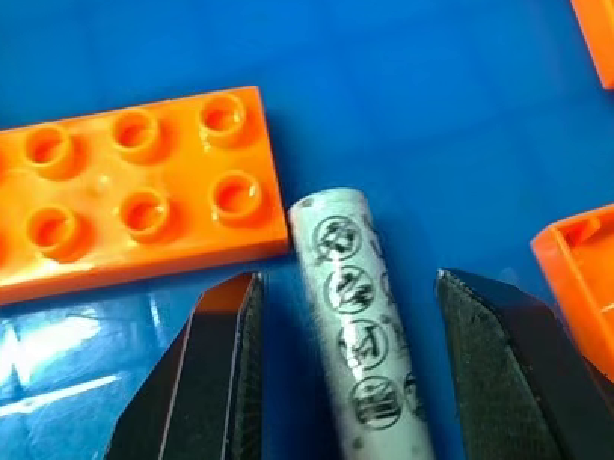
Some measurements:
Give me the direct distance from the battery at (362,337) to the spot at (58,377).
5.4 cm

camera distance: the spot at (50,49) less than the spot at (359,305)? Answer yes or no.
no

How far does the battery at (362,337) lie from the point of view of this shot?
9.6 cm

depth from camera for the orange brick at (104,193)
10.2 cm

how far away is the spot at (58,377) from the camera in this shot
10.2 cm

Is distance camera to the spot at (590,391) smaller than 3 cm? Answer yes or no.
no

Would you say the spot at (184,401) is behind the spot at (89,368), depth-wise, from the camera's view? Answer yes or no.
no

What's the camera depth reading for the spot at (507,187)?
11.9 cm

